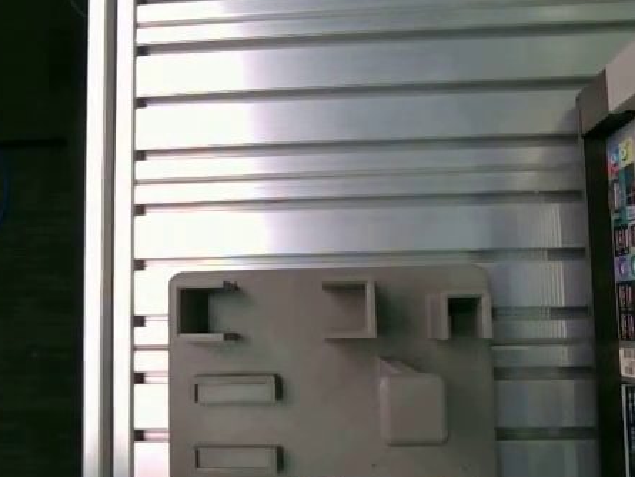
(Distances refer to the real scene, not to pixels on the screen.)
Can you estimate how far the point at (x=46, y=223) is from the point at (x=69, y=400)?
Approx. 40.6 centimeters
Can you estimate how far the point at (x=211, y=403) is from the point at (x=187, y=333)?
Approx. 5.8 centimeters
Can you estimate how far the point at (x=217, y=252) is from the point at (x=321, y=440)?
Approx. 14.8 centimeters
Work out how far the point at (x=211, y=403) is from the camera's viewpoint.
Approx. 37.5 centimeters
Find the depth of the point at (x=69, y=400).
Approx. 121.4 centimeters
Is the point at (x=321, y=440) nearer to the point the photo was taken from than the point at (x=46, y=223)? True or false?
True
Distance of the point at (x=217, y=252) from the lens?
Approx. 39.8 centimeters
